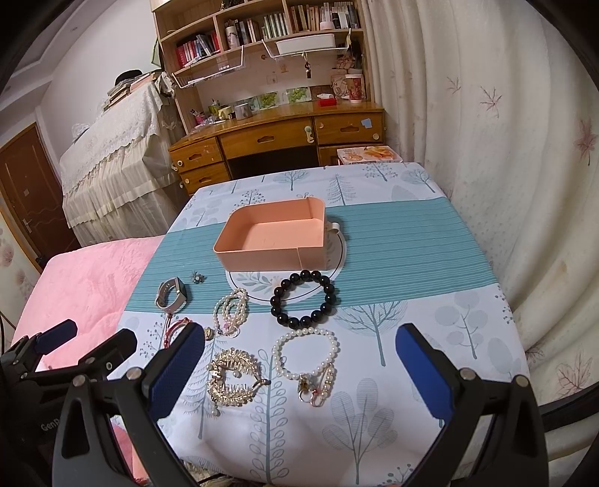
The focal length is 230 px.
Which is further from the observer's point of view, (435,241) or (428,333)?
(435,241)

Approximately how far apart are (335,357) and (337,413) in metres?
0.068

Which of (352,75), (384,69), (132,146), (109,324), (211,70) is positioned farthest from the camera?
(211,70)

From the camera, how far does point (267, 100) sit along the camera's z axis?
1301 millimetres

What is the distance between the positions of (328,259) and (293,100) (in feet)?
4.703

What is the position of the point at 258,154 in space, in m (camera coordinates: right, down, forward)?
(-0.218, -0.540, 1.095)

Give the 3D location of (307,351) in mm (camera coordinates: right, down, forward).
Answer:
(8, 111, 256)

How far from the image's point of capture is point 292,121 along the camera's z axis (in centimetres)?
95.7

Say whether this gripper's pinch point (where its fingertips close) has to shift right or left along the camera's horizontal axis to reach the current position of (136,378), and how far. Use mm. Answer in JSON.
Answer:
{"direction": "left", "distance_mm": 61}

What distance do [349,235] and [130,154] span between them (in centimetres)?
144.0

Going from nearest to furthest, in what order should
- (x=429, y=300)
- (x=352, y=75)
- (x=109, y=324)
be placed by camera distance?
1. (x=429, y=300)
2. (x=109, y=324)
3. (x=352, y=75)

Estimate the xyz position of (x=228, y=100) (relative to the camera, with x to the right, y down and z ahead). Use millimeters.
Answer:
(-514, -1115, 1285)

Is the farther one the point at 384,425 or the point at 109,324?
the point at 109,324

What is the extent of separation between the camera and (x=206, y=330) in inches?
11.45

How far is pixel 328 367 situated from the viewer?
0.776 feet

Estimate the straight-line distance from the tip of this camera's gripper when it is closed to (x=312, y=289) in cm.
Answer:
19.2

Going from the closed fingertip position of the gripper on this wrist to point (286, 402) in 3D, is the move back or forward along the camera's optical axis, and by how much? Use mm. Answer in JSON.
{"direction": "forward", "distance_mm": 86}

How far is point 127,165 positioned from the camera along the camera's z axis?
40.53 inches

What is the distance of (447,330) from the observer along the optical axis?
0.764ft

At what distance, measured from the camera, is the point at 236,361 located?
0.842 feet

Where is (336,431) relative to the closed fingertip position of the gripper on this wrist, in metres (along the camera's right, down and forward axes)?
(0.036, 0.142, 0.055)

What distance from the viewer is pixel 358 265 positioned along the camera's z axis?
0.335 meters

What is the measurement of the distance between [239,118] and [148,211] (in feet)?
2.743

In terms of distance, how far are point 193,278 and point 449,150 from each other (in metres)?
0.687

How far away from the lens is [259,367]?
250 millimetres

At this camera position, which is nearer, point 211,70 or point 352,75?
point 352,75

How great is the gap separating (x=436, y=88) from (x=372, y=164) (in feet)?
1.021
